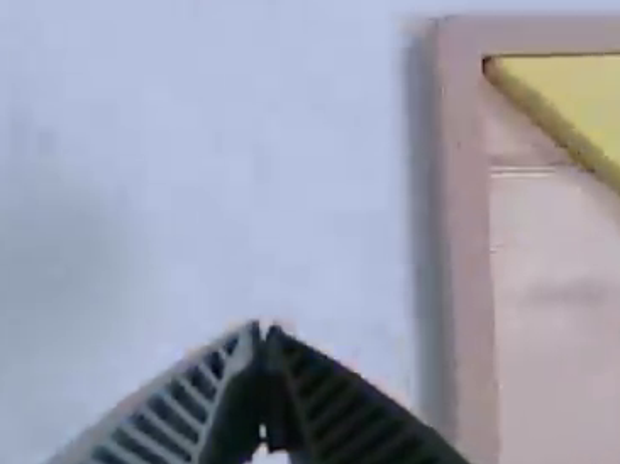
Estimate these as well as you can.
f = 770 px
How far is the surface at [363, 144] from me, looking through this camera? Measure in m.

0.173 m

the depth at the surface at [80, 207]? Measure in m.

0.167 m

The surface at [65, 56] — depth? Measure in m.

0.167 m

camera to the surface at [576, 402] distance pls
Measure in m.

0.176 m

